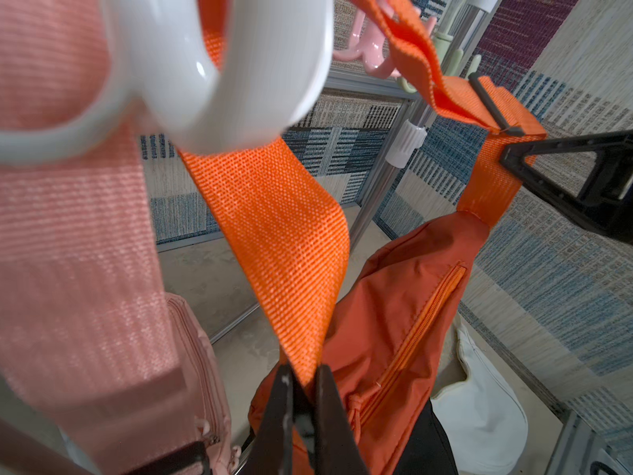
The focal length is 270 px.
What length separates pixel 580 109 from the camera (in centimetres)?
52.2

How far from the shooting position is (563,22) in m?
0.513

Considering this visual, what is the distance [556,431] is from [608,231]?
2.109ft

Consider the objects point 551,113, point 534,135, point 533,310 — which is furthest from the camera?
point 533,310

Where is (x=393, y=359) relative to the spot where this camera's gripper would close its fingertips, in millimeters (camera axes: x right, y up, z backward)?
(69, -51, -140)

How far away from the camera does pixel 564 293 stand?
1.990 ft

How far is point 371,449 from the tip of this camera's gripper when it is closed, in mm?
155

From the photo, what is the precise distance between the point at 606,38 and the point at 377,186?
1.646ft

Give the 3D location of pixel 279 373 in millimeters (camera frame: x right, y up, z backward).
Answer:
(-12, -41, -87)

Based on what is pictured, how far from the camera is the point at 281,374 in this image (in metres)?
0.086

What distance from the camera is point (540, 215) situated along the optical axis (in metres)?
0.609

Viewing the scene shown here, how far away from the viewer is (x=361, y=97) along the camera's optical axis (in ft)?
2.173

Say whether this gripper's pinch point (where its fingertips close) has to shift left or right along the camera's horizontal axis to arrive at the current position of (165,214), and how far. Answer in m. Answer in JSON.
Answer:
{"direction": "left", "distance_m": 0.316}

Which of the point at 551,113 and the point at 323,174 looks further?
the point at 323,174

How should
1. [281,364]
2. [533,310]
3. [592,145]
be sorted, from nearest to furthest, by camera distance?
[281,364] < [592,145] < [533,310]

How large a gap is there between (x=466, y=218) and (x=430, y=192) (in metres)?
0.570

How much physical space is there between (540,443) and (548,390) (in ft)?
0.541

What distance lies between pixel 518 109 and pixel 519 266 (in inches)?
22.25

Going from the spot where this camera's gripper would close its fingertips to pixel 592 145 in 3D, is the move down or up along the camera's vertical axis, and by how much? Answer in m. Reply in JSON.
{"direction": "up", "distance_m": 0.109}

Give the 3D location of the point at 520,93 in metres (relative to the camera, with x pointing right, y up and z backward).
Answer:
(0.443, 0.294, -0.584)

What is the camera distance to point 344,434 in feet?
0.212

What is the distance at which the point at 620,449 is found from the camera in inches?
23.37

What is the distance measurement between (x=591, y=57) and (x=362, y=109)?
43.2 centimetres

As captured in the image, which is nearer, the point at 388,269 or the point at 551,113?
the point at 388,269

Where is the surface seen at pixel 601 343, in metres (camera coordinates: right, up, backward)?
(0.594, -0.207, -0.579)

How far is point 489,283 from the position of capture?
2.383 ft
